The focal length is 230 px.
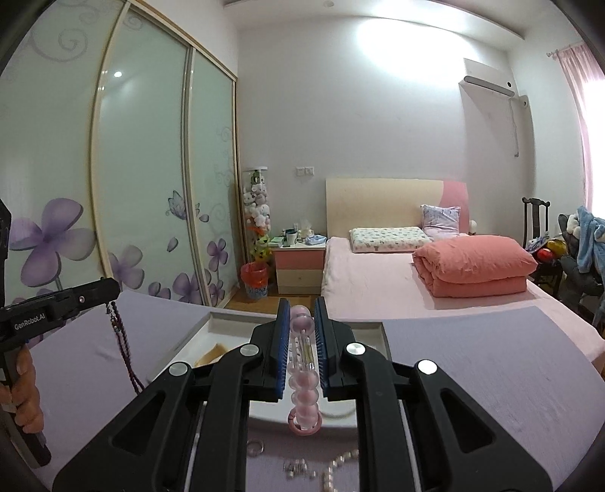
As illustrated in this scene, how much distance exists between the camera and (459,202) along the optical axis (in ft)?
6.283

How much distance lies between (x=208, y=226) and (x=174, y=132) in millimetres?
789

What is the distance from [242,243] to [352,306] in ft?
5.352

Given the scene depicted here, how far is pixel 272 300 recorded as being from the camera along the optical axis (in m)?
2.037

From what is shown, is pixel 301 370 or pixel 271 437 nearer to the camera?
pixel 301 370

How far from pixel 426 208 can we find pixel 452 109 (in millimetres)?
1160

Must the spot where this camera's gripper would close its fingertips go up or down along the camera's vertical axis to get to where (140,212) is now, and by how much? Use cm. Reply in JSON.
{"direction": "up", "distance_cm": 21.8}

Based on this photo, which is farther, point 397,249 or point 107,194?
point 397,249

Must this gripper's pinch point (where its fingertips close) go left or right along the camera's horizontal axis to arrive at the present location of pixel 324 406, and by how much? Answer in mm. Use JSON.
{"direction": "right", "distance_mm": 27}

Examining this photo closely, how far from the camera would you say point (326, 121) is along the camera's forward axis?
202.8 cm

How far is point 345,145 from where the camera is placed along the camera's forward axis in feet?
6.759

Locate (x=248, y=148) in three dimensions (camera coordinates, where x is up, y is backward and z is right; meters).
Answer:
(0.991, -2.201, -0.543)

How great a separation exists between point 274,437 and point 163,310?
419 mm

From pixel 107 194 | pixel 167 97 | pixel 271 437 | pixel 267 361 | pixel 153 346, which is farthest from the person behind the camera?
pixel 167 97

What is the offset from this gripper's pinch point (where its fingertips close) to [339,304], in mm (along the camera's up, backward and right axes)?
(-245, -954, 176)

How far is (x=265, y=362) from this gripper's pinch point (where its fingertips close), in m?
0.057

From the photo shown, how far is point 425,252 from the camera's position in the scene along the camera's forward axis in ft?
4.135

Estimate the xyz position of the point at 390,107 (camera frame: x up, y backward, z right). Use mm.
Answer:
(1357, -1886, 862)

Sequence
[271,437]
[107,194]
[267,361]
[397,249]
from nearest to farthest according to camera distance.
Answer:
[267,361], [271,437], [107,194], [397,249]

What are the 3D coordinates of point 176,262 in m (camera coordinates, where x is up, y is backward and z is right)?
(-0.107, -1.377, -0.829)

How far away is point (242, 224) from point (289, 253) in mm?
656

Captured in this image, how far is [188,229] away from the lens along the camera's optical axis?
1.525 metres

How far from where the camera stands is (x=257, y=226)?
216.3 centimetres

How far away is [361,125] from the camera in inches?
78.08

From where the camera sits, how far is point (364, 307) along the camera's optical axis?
1.045m

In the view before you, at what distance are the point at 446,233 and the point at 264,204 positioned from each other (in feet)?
5.613

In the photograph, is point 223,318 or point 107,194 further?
point 107,194
